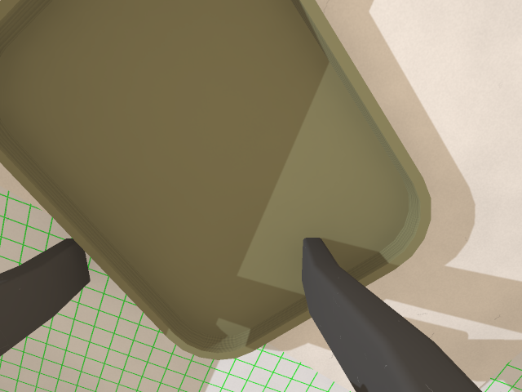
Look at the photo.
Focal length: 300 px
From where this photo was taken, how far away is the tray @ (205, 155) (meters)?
About 0.113 meters.
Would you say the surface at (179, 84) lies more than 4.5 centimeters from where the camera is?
Yes.
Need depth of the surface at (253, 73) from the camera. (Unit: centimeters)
About 10.4 centimeters.
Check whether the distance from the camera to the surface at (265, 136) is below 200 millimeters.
Yes.
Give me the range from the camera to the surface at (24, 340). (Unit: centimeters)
About 14.6 centimeters.
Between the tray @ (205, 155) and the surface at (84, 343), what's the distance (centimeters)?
About 11.5 centimeters.
